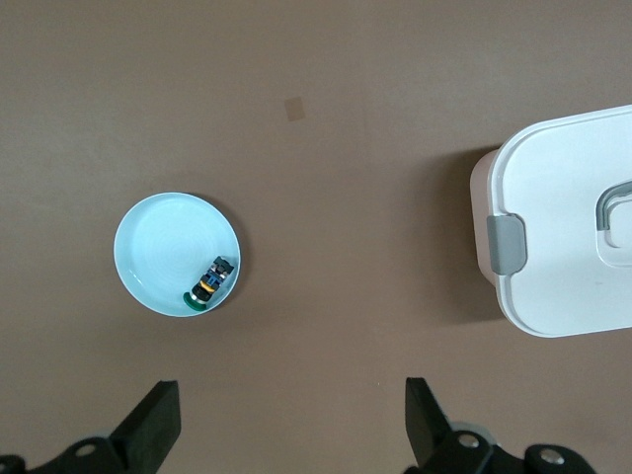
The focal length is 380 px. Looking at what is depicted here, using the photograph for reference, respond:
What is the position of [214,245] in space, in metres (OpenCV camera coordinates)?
(-0.153, 0.006, 0.563)

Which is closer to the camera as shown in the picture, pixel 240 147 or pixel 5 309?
pixel 240 147

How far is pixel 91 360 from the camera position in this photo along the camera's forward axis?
605 millimetres

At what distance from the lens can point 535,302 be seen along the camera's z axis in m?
0.41

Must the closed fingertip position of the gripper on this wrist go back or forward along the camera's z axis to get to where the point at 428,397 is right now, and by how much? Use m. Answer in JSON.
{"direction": "back", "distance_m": 0.034}

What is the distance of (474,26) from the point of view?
1.660ft

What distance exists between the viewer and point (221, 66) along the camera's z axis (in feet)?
1.71

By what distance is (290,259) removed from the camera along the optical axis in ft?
1.86

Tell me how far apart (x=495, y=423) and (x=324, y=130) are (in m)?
0.53

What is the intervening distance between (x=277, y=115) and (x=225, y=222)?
168 millimetres

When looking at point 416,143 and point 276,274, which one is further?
point 276,274

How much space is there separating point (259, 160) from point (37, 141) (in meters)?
0.32

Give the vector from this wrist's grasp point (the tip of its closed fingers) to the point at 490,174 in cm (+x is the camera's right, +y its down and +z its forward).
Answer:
(18.9, -13.2, 23.4)

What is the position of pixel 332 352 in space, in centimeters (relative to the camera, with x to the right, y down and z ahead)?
(2.0, 17.1, 59.2)

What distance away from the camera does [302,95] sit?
0.53m

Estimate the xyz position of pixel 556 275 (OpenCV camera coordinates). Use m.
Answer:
(0.253, 0.036, 0.405)

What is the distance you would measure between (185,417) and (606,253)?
0.63m

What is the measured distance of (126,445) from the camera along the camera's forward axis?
11.2 centimetres

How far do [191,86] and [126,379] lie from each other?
46.3 centimetres

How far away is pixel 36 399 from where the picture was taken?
619 mm

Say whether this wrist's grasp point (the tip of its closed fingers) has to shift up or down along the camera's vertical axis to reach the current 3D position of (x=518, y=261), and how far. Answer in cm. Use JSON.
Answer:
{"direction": "up", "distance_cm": 4.1}

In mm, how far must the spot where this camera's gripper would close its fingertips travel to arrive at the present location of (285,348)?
443

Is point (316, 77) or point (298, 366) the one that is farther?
point (298, 366)

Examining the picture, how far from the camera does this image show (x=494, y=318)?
0.58m

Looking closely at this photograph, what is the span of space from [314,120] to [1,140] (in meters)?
0.45
